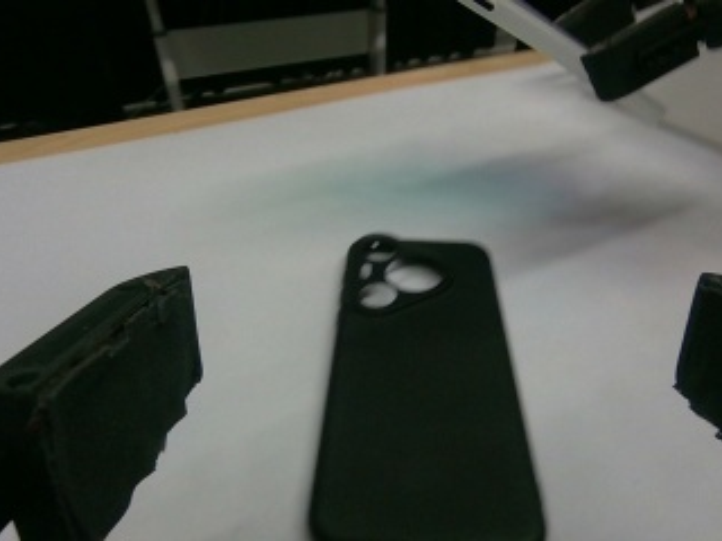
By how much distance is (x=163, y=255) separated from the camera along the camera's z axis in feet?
0.925

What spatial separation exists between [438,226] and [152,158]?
0.727 ft

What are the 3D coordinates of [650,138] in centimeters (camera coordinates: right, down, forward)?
(24.5, -11.2, 39.6)

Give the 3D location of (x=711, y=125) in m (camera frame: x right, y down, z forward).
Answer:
(0.283, -0.118, 0.375)

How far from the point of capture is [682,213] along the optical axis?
310 mm

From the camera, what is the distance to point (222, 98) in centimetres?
211.1

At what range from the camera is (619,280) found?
25.8 centimetres

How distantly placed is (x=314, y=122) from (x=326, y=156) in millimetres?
66

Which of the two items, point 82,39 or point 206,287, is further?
point 82,39

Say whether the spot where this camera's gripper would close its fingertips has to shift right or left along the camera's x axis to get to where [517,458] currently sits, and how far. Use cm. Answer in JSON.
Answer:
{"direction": "right", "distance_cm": 3.9}

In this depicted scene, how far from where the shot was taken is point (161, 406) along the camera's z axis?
0.078m

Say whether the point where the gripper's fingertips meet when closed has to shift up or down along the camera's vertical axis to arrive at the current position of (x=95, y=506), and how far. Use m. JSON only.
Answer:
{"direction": "down", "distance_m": 0.022}

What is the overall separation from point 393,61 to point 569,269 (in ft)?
7.910

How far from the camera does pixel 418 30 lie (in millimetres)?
2406

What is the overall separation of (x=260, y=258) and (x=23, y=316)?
0.115 metres

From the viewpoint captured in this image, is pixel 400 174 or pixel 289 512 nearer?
pixel 289 512

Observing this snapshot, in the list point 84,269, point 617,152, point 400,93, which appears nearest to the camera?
point 84,269

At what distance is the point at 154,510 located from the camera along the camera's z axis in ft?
0.560

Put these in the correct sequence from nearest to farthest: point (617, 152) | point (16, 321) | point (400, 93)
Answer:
point (16, 321), point (617, 152), point (400, 93)

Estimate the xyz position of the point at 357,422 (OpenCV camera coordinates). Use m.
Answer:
(-0.001, 0.057, 0.183)

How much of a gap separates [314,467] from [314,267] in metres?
0.118

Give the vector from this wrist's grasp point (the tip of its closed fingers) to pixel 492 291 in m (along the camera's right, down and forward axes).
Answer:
(0.048, 0.003, 0.125)

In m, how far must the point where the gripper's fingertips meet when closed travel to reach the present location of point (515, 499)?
0.089

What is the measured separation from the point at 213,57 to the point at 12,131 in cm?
78.8

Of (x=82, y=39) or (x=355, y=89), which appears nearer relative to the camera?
(x=355, y=89)

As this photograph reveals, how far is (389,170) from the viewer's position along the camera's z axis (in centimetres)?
35.6

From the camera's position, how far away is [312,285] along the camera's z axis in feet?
0.852
